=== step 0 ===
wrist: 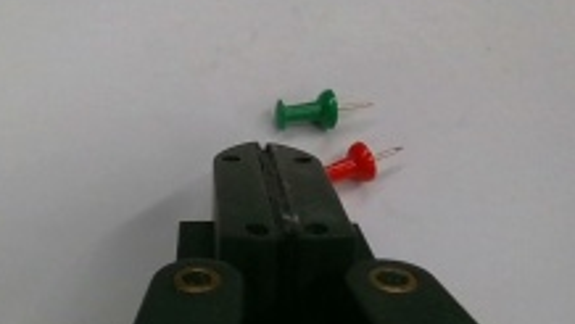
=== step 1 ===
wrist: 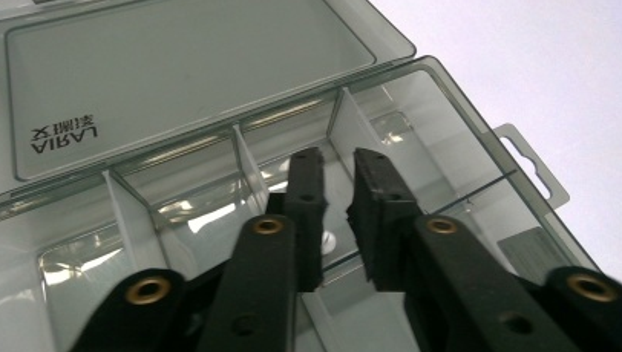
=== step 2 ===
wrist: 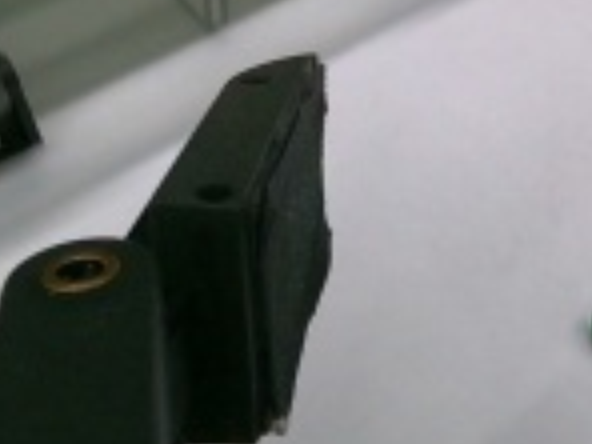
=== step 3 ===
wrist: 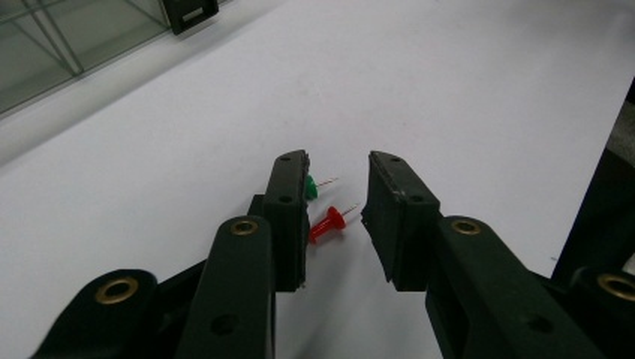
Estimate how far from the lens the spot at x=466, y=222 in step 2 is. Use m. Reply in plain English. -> Relative to the camera, the spot at x=466, y=222 in step 2 sits at a depth of 0.174 meters.
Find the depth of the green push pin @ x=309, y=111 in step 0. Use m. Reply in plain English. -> The scene depth at the green push pin @ x=309, y=111 in step 0 is 0.131 meters.
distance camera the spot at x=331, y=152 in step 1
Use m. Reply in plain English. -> The spot at x=331, y=152 in step 1 lies at roughly 0.171 meters from the camera.
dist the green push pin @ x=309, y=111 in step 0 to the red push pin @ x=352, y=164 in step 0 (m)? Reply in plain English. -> Measured point to point, the green push pin @ x=309, y=111 in step 0 and the red push pin @ x=352, y=164 in step 0 are 0.016 meters apart.
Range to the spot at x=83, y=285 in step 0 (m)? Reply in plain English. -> Relative to the camera, the spot at x=83, y=285 in step 0 sits at a depth of 0.102 meters.
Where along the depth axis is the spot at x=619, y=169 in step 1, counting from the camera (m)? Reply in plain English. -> Measured from the camera, the spot at x=619, y=169 in step 1 is 0.189 meters away.
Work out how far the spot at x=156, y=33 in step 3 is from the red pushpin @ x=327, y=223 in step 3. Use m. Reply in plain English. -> Measured point to point, the spot at x=156, y=33 in step 3 and the red pushpin @ x=327, y=223 in step 3 are 0.126 meters apart.
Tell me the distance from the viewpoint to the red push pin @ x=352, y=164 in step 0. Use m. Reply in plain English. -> The scene depth at the red push pin @ x=352, y=164 in step 0 is 0.127 meters.
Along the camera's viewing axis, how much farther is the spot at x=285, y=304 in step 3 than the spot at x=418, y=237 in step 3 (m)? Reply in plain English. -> Compared with the spot at x=418, y=237 in step 3, the spot at x=285, y=304 in step 3 is farther from the lens by 0.034 meters.
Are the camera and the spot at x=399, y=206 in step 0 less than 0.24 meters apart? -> yes
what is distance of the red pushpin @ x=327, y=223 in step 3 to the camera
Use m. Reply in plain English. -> The camera's distance to the red pushpin @ x=327, y=223 in step 3 comes out to 0.116 meters.
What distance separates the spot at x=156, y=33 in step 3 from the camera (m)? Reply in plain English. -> The z-distance from the camera to the spot at x=156, y=33 in step 3 is 0.157 meters.
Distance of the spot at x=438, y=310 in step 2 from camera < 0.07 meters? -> no
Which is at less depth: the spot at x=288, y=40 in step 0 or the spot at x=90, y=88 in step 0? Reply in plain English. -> Between the spot at x=288, y=40 in step 0 and the spot at x=90, y=88 in step 0, the one closer to the camera is the spot at x=90, y=88 in step 0.
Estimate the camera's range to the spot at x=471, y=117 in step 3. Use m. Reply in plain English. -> The camera is separated from the spot at x=471, y=117 in step 3 by 0.157 meters.
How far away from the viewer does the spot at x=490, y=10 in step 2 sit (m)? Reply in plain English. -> From the lens, the spot at x=490, y=10 in step 2 is about 0.206 meters away.
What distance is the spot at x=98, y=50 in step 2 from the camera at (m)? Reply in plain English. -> Seen from the camera, the spot at x=98, y=50 in step 2 lies at a depth of 0.180 meters.
